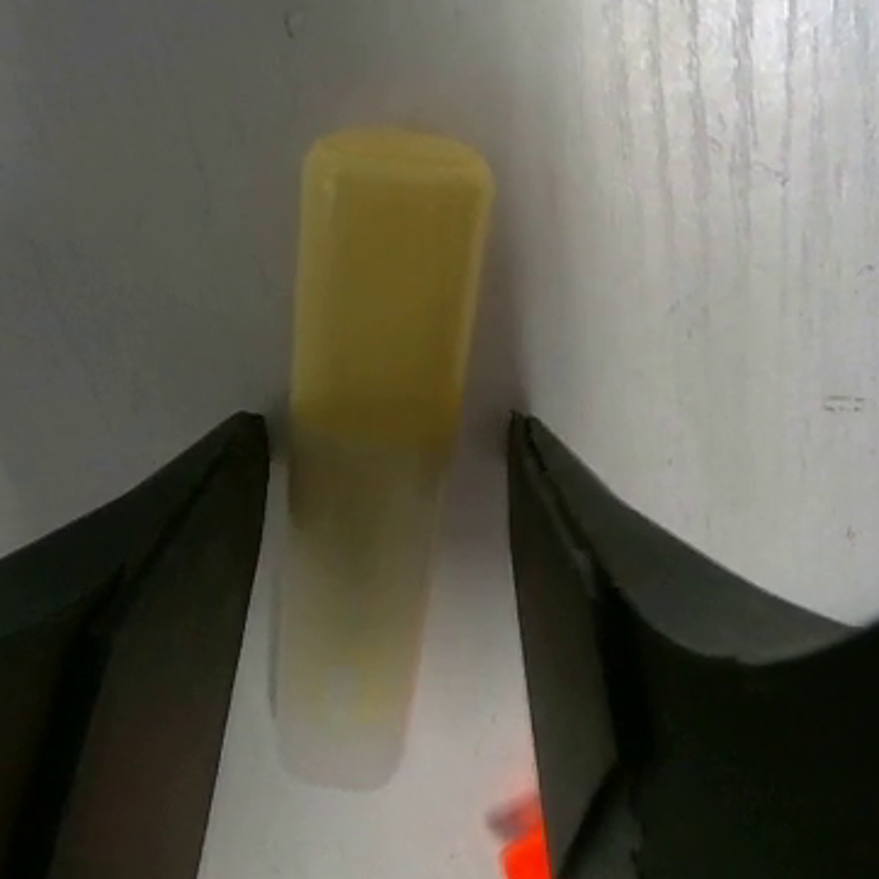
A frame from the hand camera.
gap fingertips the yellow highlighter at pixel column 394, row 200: 0.045 meters.
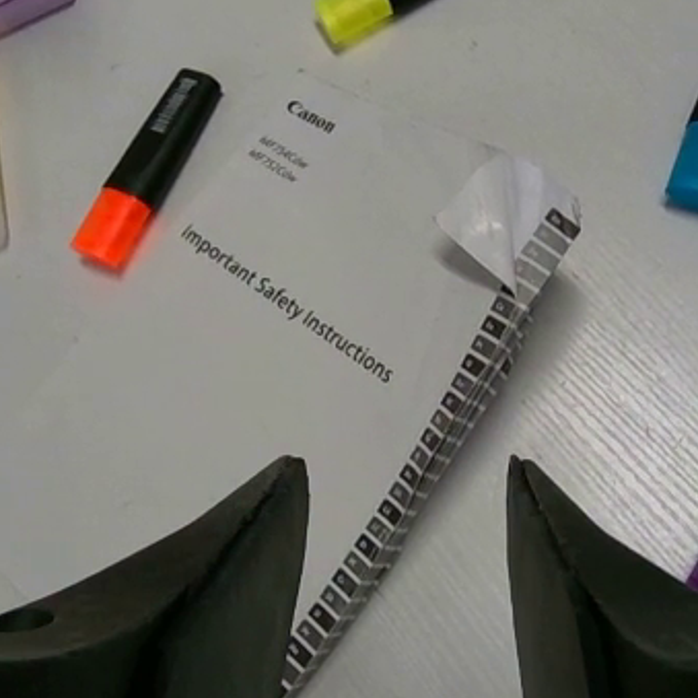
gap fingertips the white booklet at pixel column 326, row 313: 0.198 meters.
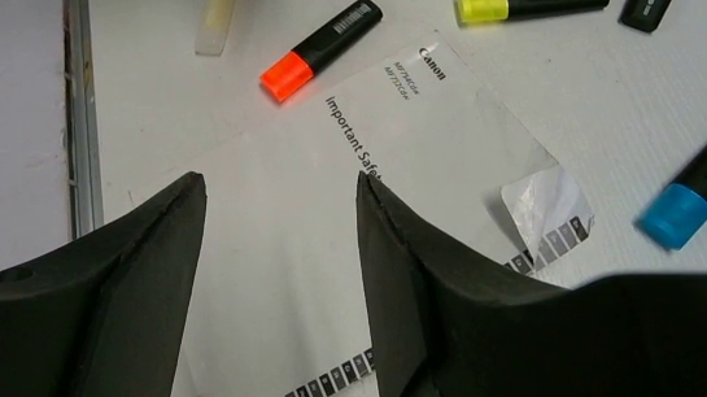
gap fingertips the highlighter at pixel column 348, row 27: 0.254 meters.
